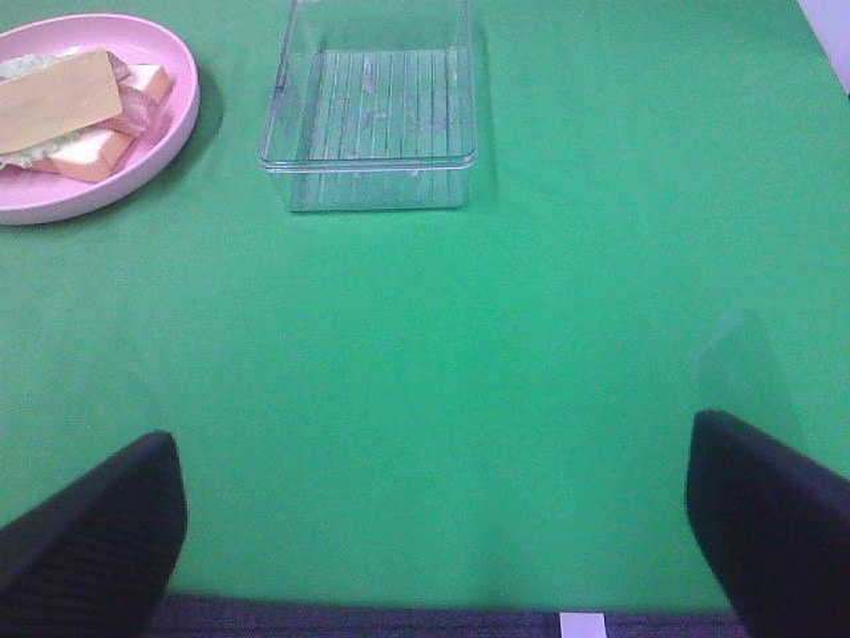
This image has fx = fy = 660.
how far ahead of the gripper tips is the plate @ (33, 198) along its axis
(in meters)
0.344
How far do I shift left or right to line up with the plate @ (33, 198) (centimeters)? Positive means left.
25.3
